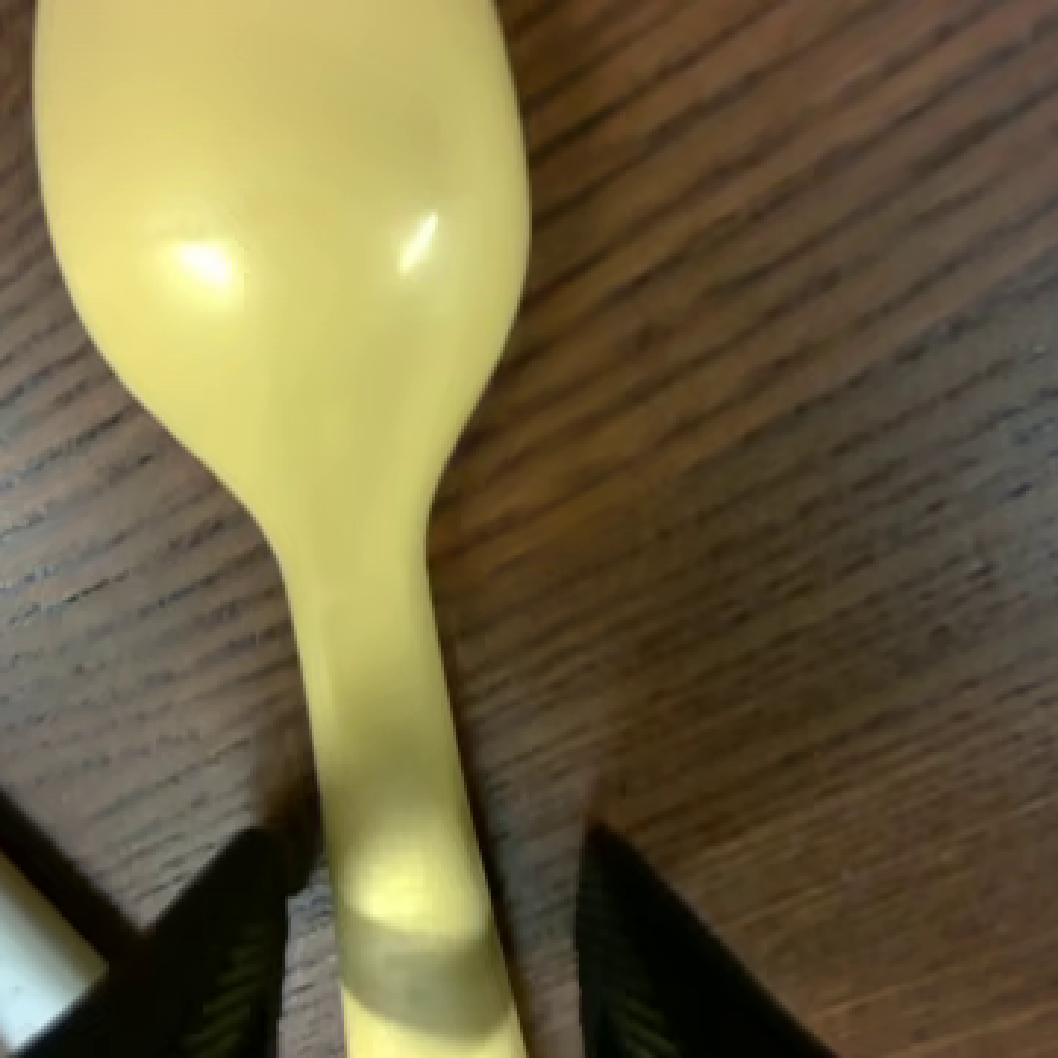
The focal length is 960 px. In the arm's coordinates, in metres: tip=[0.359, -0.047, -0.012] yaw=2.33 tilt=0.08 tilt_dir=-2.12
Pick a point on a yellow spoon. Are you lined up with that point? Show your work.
Yellow spoon: at (283, 177)
Spot straight below the gripper: (427, 875)
Gap right in the picture: about -0.010 m
Gap up in the picture: about 0.065 m
Picture right, in the arm's axes = (cos(yaw), sin(yaw)) = (cos(2.33), sin(2.33)) = (-0.688, 0.725)
Picture up, in the arm's axes = (-sin(yaw), cos(yaw)) = (-0.725, -0.688)
Move = gap right * picture right + gap up * picture up = -0.010 * (-0.688, 0.725) + 0.065 * (-0.725, -0.688) = (-0.040, -0.052) m
New position = tip + move = (0.359, -0.047) + (-0.040, -0.052) = (0.319, -0.099) m
Length of the move = sqrt((-0.040)^2 + (-0.052)^2) = 0.066 m
Lined up (within 0.02 m)? 0.066 >= 0.02, so no
